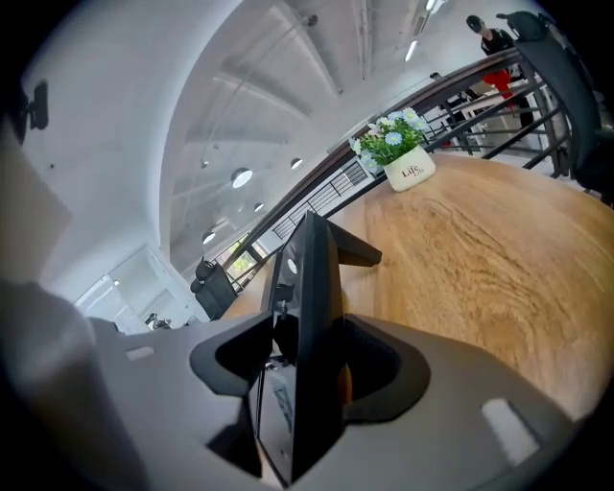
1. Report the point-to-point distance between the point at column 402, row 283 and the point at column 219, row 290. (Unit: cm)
That's roughly 183.1 cm.
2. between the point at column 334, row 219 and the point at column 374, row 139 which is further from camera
It would be the point at column 334, row 219.
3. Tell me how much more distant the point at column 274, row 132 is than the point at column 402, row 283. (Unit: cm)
Just about 400.1 cm.
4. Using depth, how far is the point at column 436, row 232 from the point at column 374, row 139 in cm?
Straight line: 27.4 cm.
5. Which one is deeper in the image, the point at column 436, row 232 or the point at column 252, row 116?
I'd go with the point at column 252, row 116.
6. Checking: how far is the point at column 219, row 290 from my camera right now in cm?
Roughly 150.6 cm from the viewpoint.
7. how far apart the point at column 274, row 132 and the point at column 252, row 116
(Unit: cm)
134.8 cm
